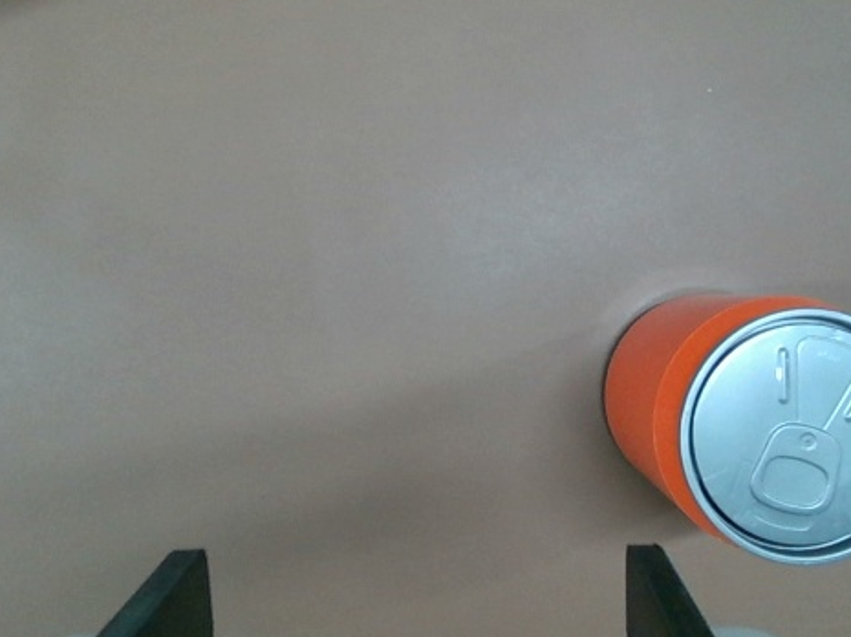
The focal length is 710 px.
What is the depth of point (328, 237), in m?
0.653
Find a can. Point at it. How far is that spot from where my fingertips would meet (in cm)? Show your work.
Where the fingertips would meet: at (419, 557), depth ≈ 16.4 cm
Can: at (776, 414), depth ≈ 45.5 cm
Ahead = object depth − fingertip depth = 45.5 − 16.4 = 29.1 cm
Right of the fingertips ≈ 21.2 cm
Down from the fingertips ≈ 1.5 cm
Distance = √(ahead² + right² + down²) = √(29.1² + 21.2² + 1.5²) = 36.0 cm
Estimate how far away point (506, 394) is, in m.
0.656
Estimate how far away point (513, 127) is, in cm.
64.9
